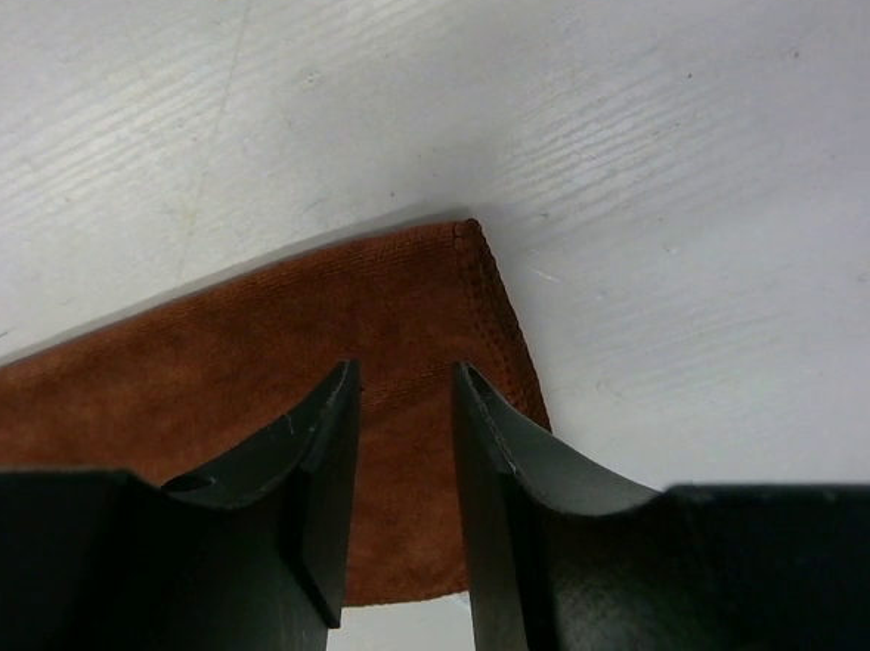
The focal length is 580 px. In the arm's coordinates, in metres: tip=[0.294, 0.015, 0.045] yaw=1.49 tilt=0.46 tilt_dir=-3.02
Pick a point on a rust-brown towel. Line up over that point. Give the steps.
Rust-brown towel: pixel (163, 388)
Going straight down, the gripper lands at: (417, 311)
Gap right in the image ≈ -0.091 m
Gap up in the image ≈ -0.034 m
Image right, in the arm's axes = (cos(yaw), sin(yaw)) = (cos(1.49), sin(1.49)) = (0.081, 0.997)
Image up, in the arm's axes = (-sin(yaw), cos(yaw)) = (-0.997, 0.081)
Move = gap right × image right + gap up × image up = -0.091 × (0.081, 0.997) + (-0.034) × (-0.997, 0.081) = (0.027, -0.093) m
New position = tip + move = (0.294, 0.015) + (0.027, -0.093) = (0.321, -0.078) m
Distance to move = √(0.027² + (-0.093)²) = 0.097 m
Already lined up (within 0.02 m)? 0.097 ≥ 0.02, so no
